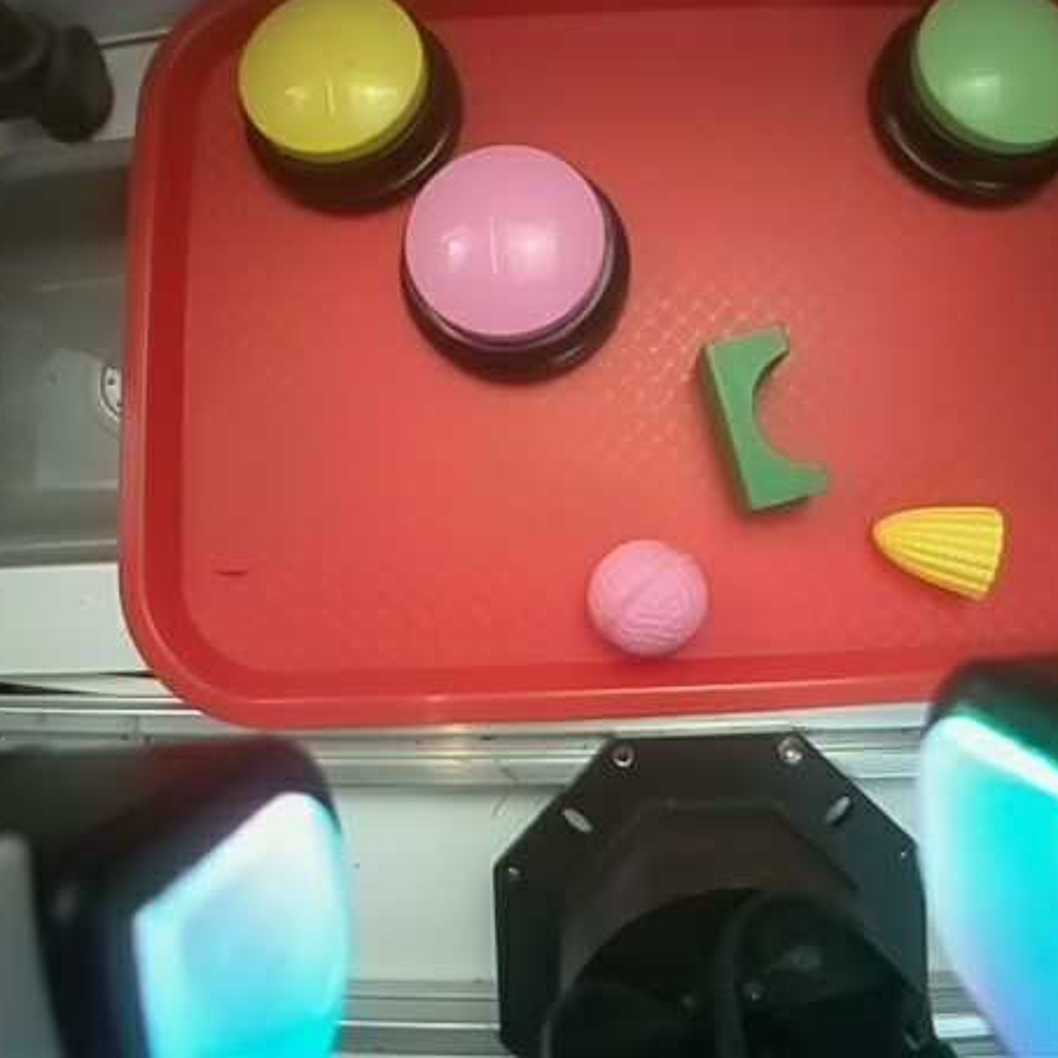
**Question:** If sunlight bounced off a mirror at the yellow button near x=339, y=82 and landed on the yellow corn toy near x=944, y=550, which way in the frame would the reflected light travel, right or left?
**Answer:** Right.

**Question:** If the photo were cut vertically halfway between the green button near x=1000, y=78 and the green block near x=739, y=430, would the green block near x=739, y=430 be on the right or left piece?
**Answer:** Left.

**Question:** Wiping the photo from its right edge toward its left edge, which gets reached sooner, the pink button near x=507, y=251 or the yellow corn toy near x=944, y=550?
**Answer:** The yellow corn toy.

**Question:** Between the yellow button near x=339, y=82 and the small pink dimpled ball near x=648, y=599, which would max() with key set to pixel x return, the small pink dimpled ball near x=648, y=599 or the yellow button near x=339, y=82?
**Answer:** The small pink dimpled ball.

**Question:** If the image were mirrored left-to-right, which side would the green button near x=1000, y=78 be on relative to the pink button near x=507, y=251, left or right?
**Answer:** Left.

